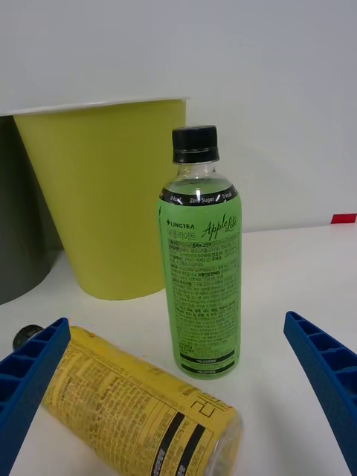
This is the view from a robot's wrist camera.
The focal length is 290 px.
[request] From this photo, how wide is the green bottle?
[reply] ~0.057 m
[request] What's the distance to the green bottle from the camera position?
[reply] ~0.189 m
